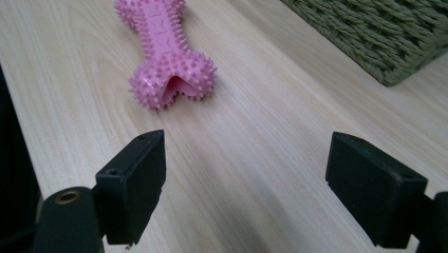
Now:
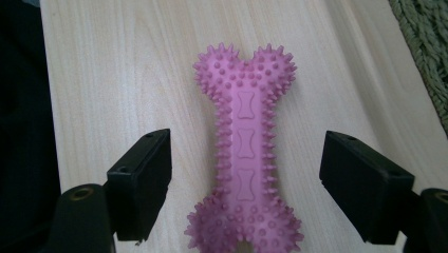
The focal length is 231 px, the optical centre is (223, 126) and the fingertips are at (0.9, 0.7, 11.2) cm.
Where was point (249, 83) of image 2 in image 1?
[153, 0]
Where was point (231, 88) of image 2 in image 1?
[141, 4]
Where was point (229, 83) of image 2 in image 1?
[140, 3]
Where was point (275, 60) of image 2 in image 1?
out of view
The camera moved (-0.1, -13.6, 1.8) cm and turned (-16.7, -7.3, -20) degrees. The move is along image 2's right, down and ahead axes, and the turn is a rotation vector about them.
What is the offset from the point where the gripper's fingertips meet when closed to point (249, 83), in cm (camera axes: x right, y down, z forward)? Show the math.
Match in image 1: (153, 0)
Lens distortion: small
Corrected for the turn = (153, 0) rotated by (16.7, 7.3, 20) degrees = (241, -119)
Shift in y = -119 - 83 = -202 px
Pixels from centre = -119 - 126 = -245 px
Depth = (focal length · move down - pixels from centre · move ahead) / shift = (231 · (-13.6) - (-245) · 1.8) / (-202) = (-3141.6 - (-441)) / (-202) = -2700.6 / (-202) = 13.4 cm
Right of the camera = (x - centre x) · depth / focal length = (249 - 223) · 13.4 / 231 = 1.5 cm
Down from the camera = (y - centre y) · depth / focal length = (83 - 126) · 13.4 / 231 = -2.5 cm
From the fingertips = (right, down, depth) - fingertips = (1.5, -2.5, 13.4) - (0.9, 0.7, 11.2) = (0.6, -3.2, 2.2) cm
Between the fingers? no
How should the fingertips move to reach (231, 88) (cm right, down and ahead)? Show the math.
Match in image 1: (141, 4)
Lens distortion: small
Corrected for the turn = (141, 4) rotated by (16.7, 7.3, 20) degrees = (226, -117)
Shift in y = -117 - 88 = -205 px
Pixels from centre = -117 - 126 = -243 px
Depth = (focal length · move down - pixels from centre · move ahead) / shift = (231 · (-13.6) - (-243) · 1.8) / (-205) = (-3141.6 - (-437.4)) / (-205) = -2704.2 / (-205) = 13.2 cm
Right of the camera = (x - centre x) · depth / focal length = (231 - 223) · 13.2 / 231 = 0.5 cm
Down from the camera = (y - centre y) · depth / focal length = (88 - 126) · 13.2 / 231 = -2.2 cm
From the fingertips = (right, down, depth) - fingertips = (0.5, -2.2, 13.2) - (0.9, 0.7, 11.2) = (-0.4, -2.9, 2.0) cm
Between the fingers? no
